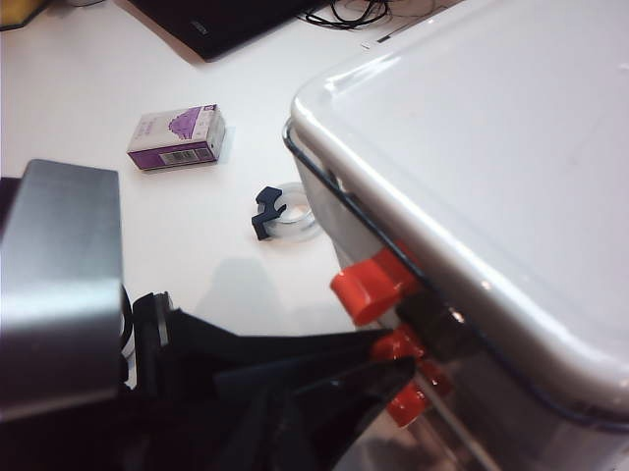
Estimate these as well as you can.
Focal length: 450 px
how far r the fingers from the small black clip located at (267, 211) 23.3cm.
Looking at the image, does the box located at (177, 137) sit to the right of the end effector? No.
What advance is still needed to bring the fingertips level with the box located at (177, 137)? 30.7cm.
